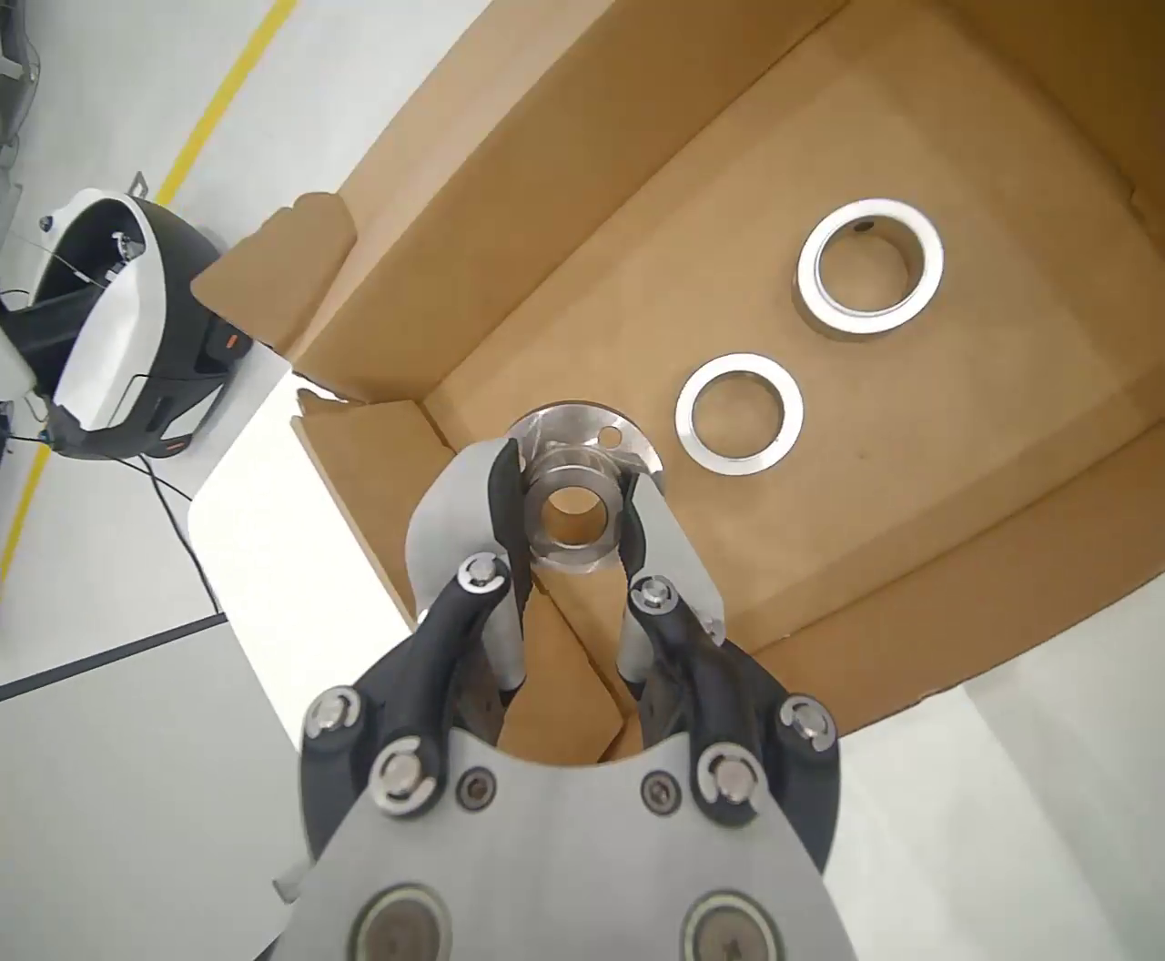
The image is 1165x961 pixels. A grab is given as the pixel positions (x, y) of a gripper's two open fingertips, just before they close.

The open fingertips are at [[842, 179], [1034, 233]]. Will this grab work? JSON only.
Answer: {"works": false, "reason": "slips"}

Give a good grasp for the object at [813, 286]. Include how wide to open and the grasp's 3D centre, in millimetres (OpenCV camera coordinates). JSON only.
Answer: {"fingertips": [[783, 232], [946, 325]], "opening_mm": 71, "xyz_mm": [115, -82, 164]}

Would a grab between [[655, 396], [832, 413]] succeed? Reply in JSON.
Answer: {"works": true}

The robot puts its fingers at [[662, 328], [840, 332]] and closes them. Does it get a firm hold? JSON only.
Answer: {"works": false, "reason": "misses"}

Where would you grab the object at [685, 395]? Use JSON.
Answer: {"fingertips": [[654, 412], [830, 421]]}

